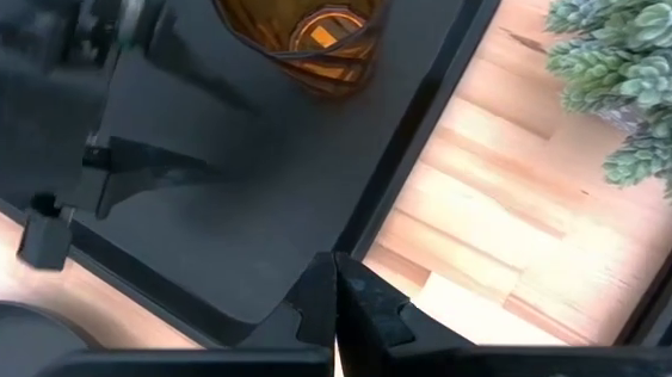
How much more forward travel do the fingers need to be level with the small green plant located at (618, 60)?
About 8.2 centimetres.
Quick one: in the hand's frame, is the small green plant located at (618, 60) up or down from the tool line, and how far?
5.4 centimetres up.
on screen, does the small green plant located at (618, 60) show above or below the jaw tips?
Above.
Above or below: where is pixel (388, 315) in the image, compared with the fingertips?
Below.
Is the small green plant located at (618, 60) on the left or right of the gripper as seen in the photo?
Right.
